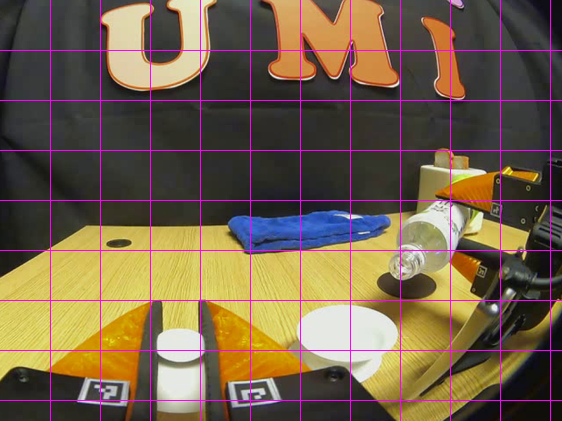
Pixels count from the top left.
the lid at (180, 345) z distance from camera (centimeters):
11
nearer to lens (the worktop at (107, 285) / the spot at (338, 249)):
worktop at (107, 285)
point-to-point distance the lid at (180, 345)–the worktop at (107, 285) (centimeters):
34
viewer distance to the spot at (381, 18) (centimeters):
62
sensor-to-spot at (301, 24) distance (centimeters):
61
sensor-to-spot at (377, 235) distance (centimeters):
69
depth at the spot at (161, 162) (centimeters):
65
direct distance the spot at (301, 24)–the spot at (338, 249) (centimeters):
65
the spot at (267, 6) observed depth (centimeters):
58
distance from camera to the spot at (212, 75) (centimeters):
62
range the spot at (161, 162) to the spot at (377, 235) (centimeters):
60
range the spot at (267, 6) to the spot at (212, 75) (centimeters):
29
